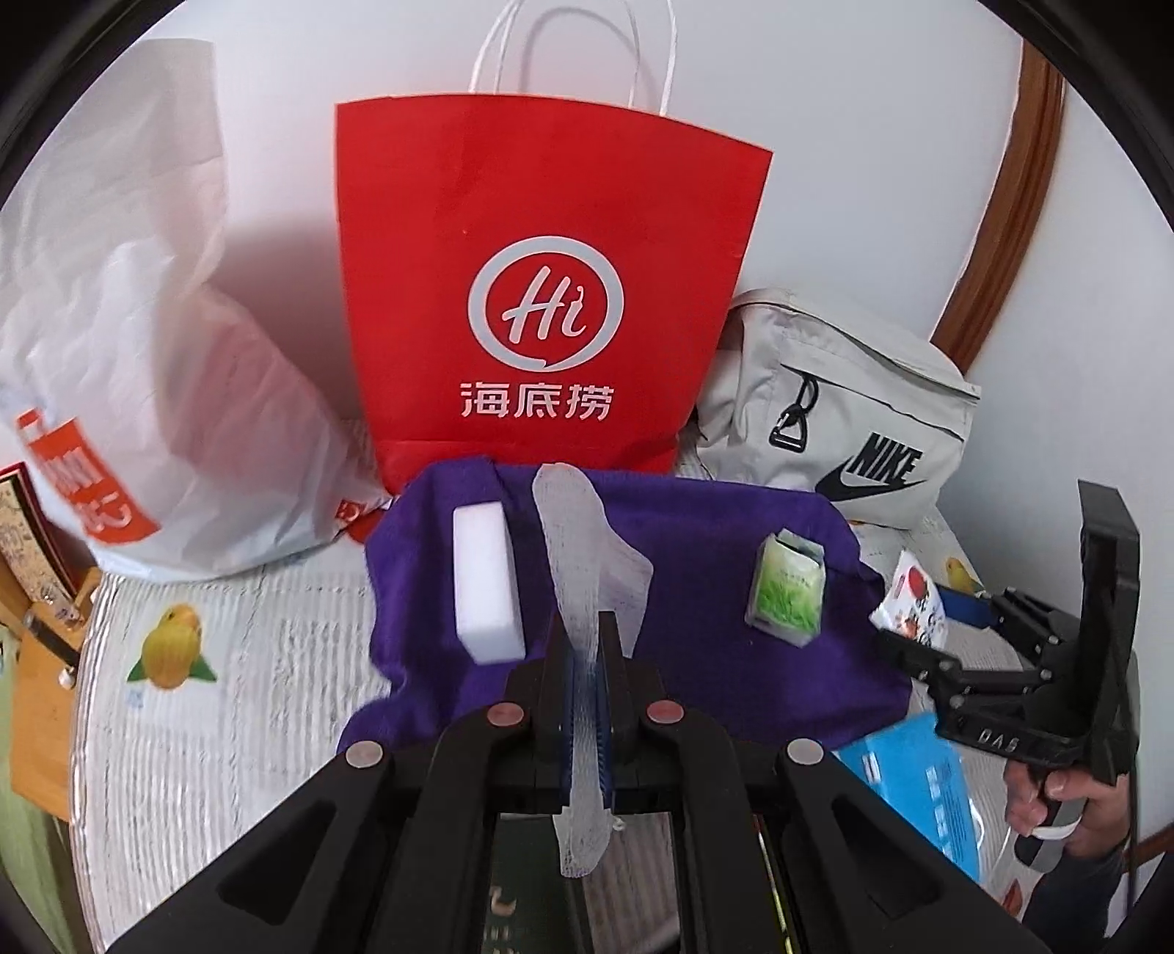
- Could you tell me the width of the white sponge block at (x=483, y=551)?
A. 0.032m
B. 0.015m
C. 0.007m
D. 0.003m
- A
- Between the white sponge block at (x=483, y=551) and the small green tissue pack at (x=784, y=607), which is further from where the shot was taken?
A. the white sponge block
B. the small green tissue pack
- B
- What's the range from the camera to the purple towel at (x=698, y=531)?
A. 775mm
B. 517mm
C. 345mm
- C
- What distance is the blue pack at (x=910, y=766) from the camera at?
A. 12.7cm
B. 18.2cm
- B
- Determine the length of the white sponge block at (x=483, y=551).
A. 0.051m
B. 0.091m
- B
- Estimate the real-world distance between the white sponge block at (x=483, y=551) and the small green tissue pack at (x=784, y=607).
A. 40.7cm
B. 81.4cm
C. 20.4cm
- C
